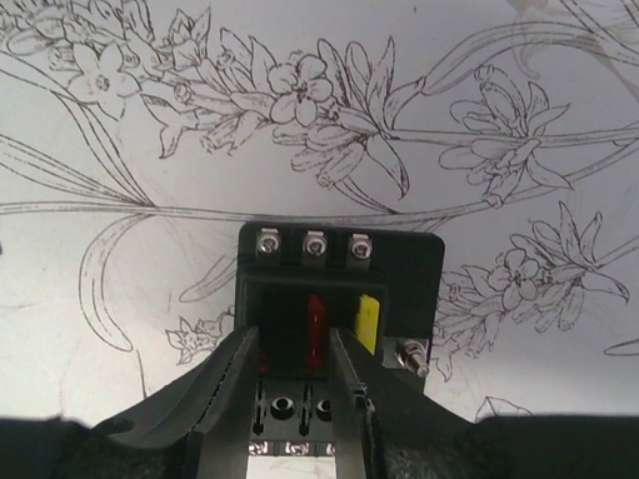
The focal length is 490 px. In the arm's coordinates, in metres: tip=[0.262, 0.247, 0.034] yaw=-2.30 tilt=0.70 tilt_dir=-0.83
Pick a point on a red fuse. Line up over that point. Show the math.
Red fuse: at (316, 327)
Going straight down, the gripper lands at: (281, 334)
Offset right in the image ~ 0.011 m
Offset up in the image ~ 0.003 m
Image right, in the arm's axes = (cos(yaw), sin(yaw)) = (cos(-2.30), sin(-2.30)) = (-0.666, -0.746)
Image up, in the arm's axes = (-sin(yaw), cos(yaw)) = (0.746, -0.666)
Move = offset right * image right + offset up * image up = 0.011 * (-0.666, -0.746) + 0.003 * (0.746, -0.666) = (-0.005, -0.010) m
Goal = tip + move = (0.262, 0.247) + (-0.005, -0.010) = (0.257, 0.237) m
Distance to move = sqrt((-0.005)**2 + (-0.010)**2) = 0.011 m
Lined up before the move (within 0.02 m)? 0.011 < 0.02, so yes
